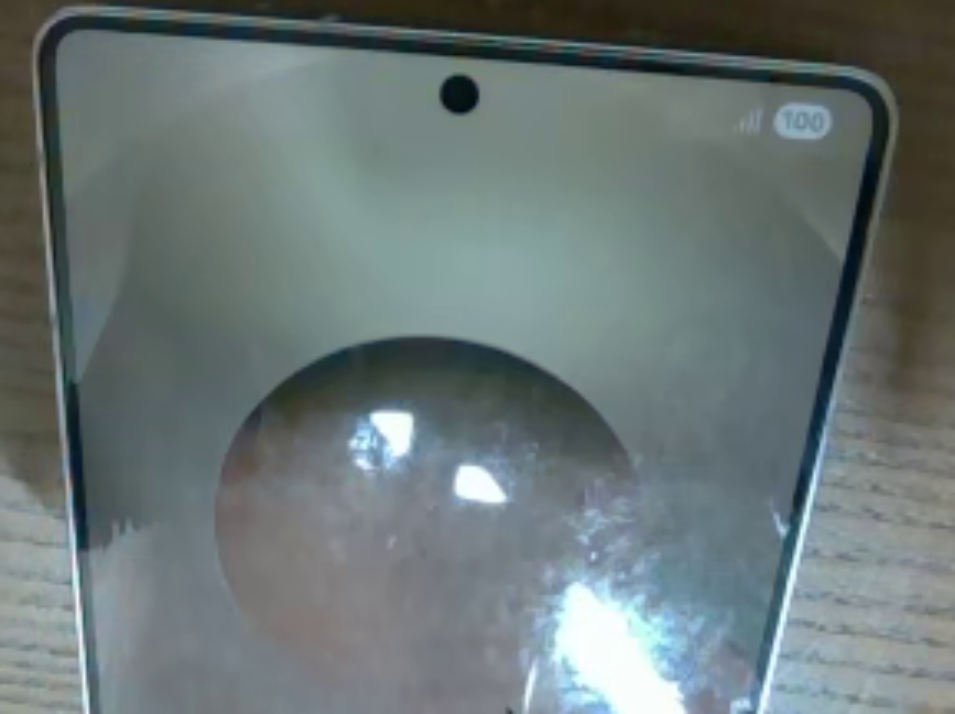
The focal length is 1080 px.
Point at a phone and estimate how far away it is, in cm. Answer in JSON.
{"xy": [457, 262], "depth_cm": 10.3}
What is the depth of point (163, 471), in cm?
11.3
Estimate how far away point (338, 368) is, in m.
0.107
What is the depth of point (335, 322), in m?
0.105
